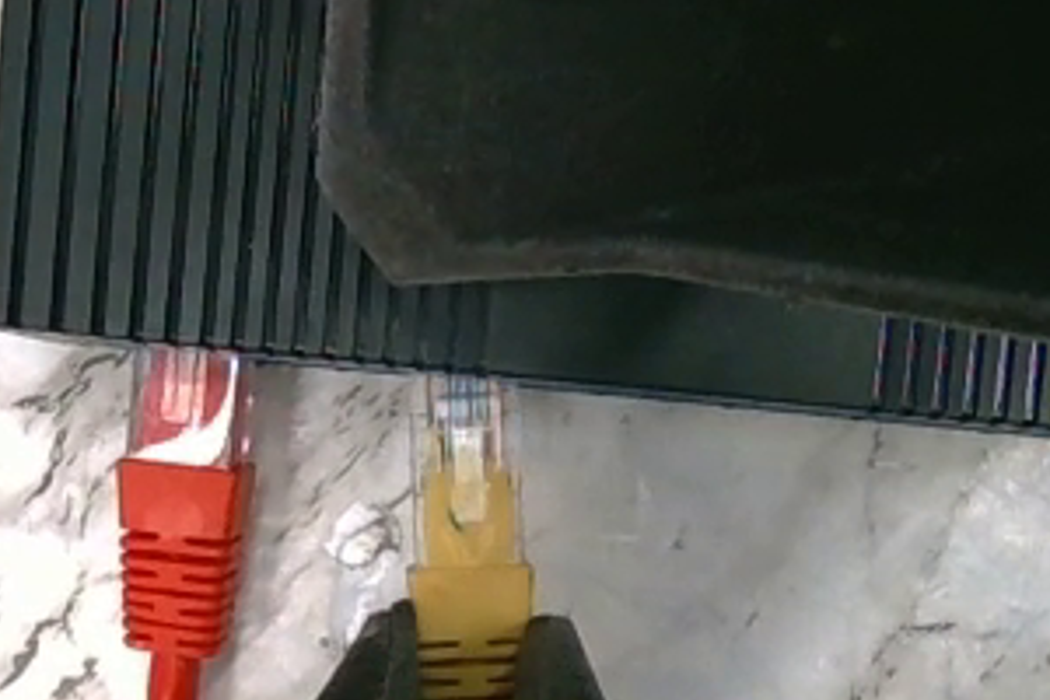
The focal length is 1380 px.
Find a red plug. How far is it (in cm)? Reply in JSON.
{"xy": [183, 477], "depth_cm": 14.7}
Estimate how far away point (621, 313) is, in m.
0.135
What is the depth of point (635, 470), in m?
0.162
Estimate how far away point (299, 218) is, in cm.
13.4
